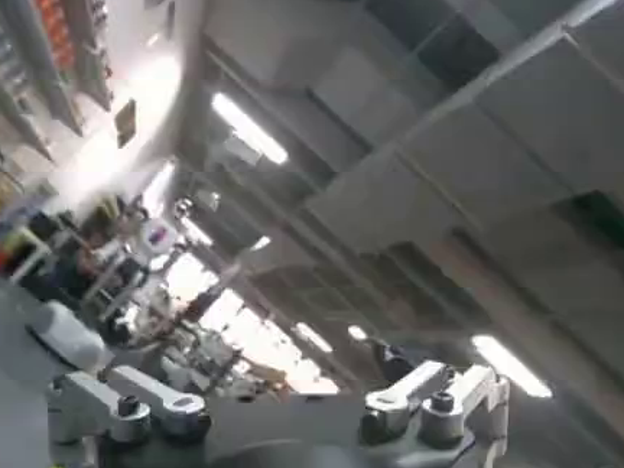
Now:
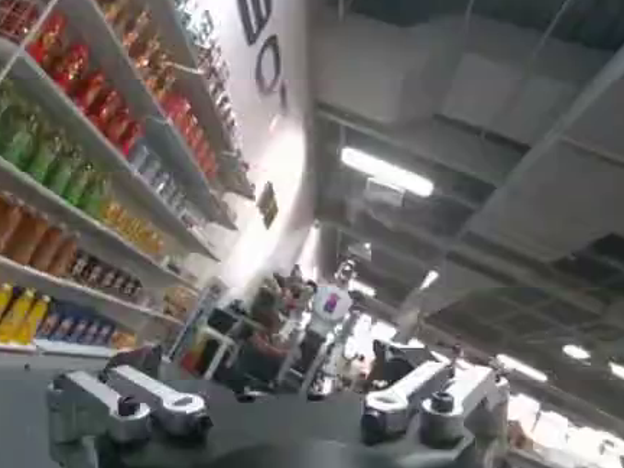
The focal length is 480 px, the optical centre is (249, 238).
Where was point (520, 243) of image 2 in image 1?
[341, 231]
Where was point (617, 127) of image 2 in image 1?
[438, 154]
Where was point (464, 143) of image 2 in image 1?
[324, 127]
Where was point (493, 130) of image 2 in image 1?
[350, 124]
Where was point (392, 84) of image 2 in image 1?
[278, 46]
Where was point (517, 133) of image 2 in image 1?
[367, 134]
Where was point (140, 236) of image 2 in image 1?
out of view
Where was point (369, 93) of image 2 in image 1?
[255, 46]
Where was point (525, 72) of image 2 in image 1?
[389, 81]
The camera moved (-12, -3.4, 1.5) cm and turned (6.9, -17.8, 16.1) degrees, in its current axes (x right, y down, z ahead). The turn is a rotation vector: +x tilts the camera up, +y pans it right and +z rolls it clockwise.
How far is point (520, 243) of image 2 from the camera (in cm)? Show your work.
Same point in image 1: (341, 231)
Lens distortion: small
Corrected for the turn = (341, 231) rotated by (-6.9, 17.8, -16.1) degrees = (512, 240)
Disparity in x = 512 - 520 = -8 px, too small to triangulate
Depth: about 543.7 cm
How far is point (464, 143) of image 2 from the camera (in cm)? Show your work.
Same point in image 1: (324, 127)
Lens distortion: small
Corrected for the turn = (324, 127) rotated by (-6.9, 17.8, -16.1) degrees = (455, 140)
Disparity in x = 455 - 464 = -9 px, too small to triangulate
Depth: about 513.2 cm
